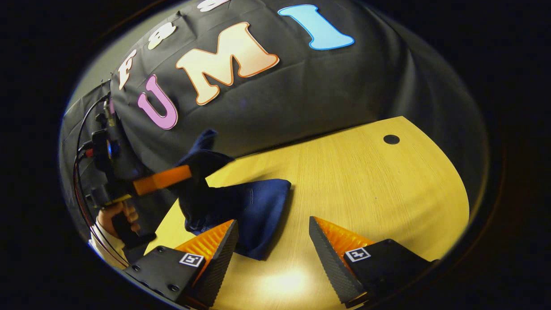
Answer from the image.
Question: closer one? the jeans seen at (249, 211) / the point at (280, 251)
(a) the jeans seen at (249, 211)
(b) the point at (280, 251)
Answer: b

Question: Would you say the point at (364, 208) sits under 600 millimeters away from the camera?
(a) No
(b) Yes
Answer: b

Question: Depth reading at the point at (313, 86)?
(a) 428 millimeters
(b) 264 millimeters
(c) 695 millimeters
Answer: a

Question: Please compare the point at (269, 223) and the point at (233, 121) and say which is nearer to the camera.
(a) the point at (269, 223)
(b) the point at (233, 121)
Answer: a

Question: What's the distance to the point at (204, 117) from the camera position?
(a) 564 millimeters
(b) 121 millimeters
(c) 261 millimeters
(d) 1217 millimeters
Answer: a

Question: How far are the point at (364, 208) and the jeans seen at (249, 211) from each other?
(a) 166 millimeters
(b) 273 millimeters
(c) 102 millimeters
(d) 62 millimeters
Answer: b

Question: From where this photo was taken, how far away is the point at (333, 93)?
(a) 1670 millimeters
(b) 429 millimeters
(c) 674 millimeters
(d) 1061 millimeters
Answer: b

